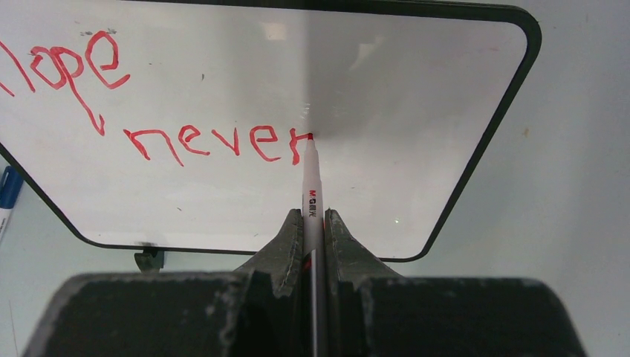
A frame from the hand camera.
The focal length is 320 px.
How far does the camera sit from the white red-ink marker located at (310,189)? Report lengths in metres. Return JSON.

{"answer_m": 0.149}

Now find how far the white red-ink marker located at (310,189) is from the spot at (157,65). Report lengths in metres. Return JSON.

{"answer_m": 0.099}

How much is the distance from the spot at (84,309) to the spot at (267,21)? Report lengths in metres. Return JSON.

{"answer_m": 0.137}

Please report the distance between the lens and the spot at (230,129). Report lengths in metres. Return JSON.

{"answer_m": 0.187}

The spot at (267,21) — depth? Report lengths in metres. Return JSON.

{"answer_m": 0.141}

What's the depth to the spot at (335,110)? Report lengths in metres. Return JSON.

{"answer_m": 0.174}

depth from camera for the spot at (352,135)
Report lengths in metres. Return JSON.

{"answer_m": 0.187}

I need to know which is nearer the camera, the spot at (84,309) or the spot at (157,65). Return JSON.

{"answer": "spot at (84,309)"}

